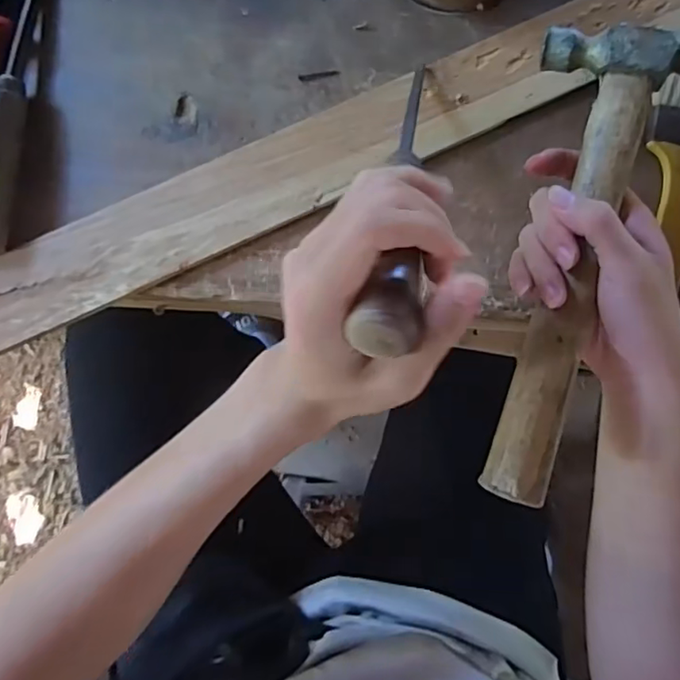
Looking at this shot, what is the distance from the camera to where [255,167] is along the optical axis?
38.0 centimetres

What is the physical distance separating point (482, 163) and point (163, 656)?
423mm

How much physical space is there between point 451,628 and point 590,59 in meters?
0.451

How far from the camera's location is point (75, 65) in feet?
1.323

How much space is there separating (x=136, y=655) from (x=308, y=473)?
0.618 metres

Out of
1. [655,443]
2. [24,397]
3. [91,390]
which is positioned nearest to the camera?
[655,443]

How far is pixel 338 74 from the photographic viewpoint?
384mm

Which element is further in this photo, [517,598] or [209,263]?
[517,598]

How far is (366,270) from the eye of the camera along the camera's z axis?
0.220m

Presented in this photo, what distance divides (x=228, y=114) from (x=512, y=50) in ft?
0.693

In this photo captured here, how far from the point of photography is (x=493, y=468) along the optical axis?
1.036 feet

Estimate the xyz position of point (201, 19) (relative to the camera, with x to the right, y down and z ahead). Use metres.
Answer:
(-0.104, -0.242, 0.397)

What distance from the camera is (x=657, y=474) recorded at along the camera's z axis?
336 millimetres

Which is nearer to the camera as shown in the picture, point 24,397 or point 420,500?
point 420,500

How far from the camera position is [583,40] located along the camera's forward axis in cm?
29.7

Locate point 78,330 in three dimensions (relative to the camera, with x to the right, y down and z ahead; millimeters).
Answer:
(-257, -18, 604)

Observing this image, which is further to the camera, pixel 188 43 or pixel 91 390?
pixel 91 390

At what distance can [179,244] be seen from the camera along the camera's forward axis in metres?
0.388

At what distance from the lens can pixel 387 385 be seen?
0.253m

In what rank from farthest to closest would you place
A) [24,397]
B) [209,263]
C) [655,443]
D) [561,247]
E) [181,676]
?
[24,397] > [181,676] > [209,263] > [655,443] > [561,247]

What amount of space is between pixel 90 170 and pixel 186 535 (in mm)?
248

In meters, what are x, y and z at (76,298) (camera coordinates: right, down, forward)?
(-0.171, -0.032, 0.393)

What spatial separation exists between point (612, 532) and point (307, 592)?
0.891 feet
